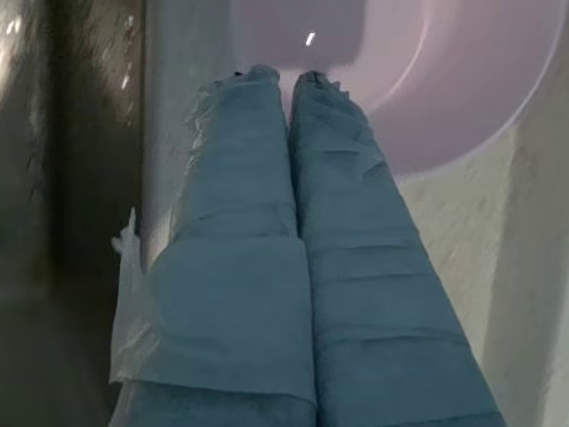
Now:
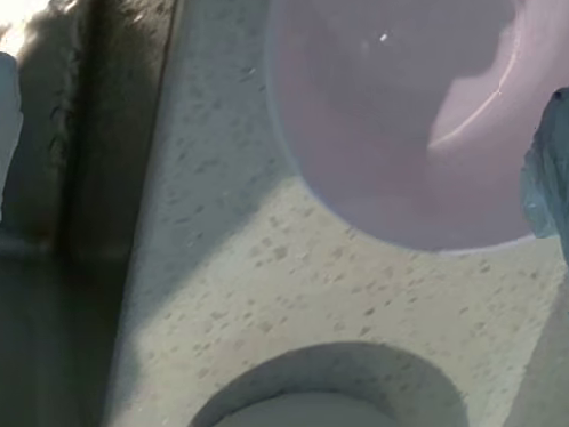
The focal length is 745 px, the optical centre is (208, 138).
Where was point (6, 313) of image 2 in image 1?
[19, 354]
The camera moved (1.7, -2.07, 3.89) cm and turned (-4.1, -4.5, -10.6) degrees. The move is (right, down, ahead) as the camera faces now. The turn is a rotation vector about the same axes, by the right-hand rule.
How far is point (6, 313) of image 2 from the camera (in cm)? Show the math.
In image 1: (19, 354)
Lens distortion: small
Without the rotation = (19, 354) rotated by (4.1, 4.5, 10.6) degrees = (52, 263)
Parallax in y = 263 − 313 = -50 px
Pixels from centre = 263 − 138 = 125 px
Depth = (focal length × move down − pixels from centre × move ahead) / parallax = (745 × (-2.07) − 125 × 3.89) / (-50) = (-1542.15 − 486.25) / (-50) = -2028.4 / (-50) = 40.6 cm
